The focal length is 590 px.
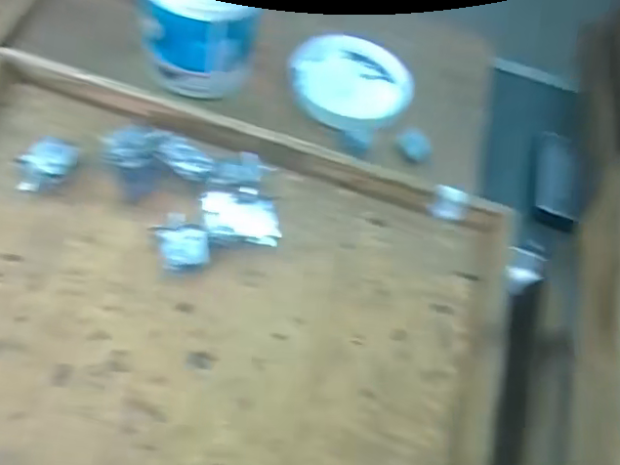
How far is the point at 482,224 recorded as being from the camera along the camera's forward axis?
0.536 metres

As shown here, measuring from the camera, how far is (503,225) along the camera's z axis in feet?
1.752

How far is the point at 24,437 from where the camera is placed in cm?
42.7

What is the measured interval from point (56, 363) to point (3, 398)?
0.139ft

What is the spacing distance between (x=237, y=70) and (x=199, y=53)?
1.79 inches

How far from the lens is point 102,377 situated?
452 mm

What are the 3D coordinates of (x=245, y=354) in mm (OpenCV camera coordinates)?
(-53, 99, 477)

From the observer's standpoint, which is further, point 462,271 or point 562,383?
point 462,271

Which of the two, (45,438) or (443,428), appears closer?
(45,438)

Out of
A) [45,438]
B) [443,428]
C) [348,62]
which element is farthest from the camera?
[348,62]

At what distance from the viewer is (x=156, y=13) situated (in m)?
0.516

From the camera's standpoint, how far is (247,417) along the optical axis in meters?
0.458

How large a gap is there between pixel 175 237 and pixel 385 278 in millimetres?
186

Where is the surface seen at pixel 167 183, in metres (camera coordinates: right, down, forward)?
(-0.128, -0.044, 0.521)

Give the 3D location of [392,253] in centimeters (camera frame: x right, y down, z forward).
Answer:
(7.5, 1.9, 52.9)

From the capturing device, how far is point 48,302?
1.533 ft

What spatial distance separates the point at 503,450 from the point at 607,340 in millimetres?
139

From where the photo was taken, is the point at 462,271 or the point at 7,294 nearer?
the point at 7,294

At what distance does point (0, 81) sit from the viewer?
50.2 centimetres

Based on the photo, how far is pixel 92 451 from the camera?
43.2 cm

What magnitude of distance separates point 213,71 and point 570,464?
44.2 centimetres

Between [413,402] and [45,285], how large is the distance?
31.5cm

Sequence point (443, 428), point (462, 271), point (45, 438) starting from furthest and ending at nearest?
point (462, 271) → point (443, 428) → point (45, 438)
